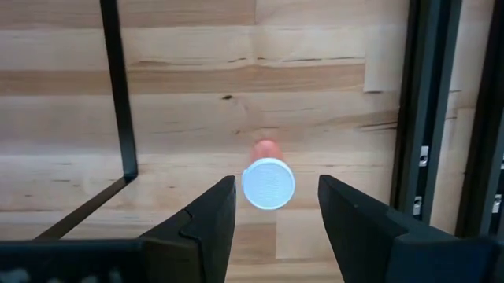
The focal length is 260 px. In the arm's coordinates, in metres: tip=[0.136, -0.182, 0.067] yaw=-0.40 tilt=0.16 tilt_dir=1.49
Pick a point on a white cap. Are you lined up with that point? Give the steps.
White cap: at (268, 182)
Spot straight below the gripper: (280, 174)
Error right in the picture ~ -0.006 m
Error up in the picture ~ -0.005 m
Picture right, in the arm's axes = (cos(yaw), sin(yaw)) = (cos(-0.40), sin(-0.40)) = (0.921, -0.389)
Picture up, in the arm's axes = (-sin(yaw), cos(yaw)) = (0.389, 0.921)
Move = error right * picture right + error up * picture up = -0.006 * (0.921, -0.389) + (-0.005) * (0.389, 0.921) = (-0.007, -0.002) m
New position = tip + move = (0.136, -0.182) + (-0.007, -0.002) = (0.129, -0.184) m
Distance to move = sqrt((-0.007)**2 + (-0.002)**2) = 0.007 m
Lined up (within 0.02 m)? 0.007 < 0.02, so yes
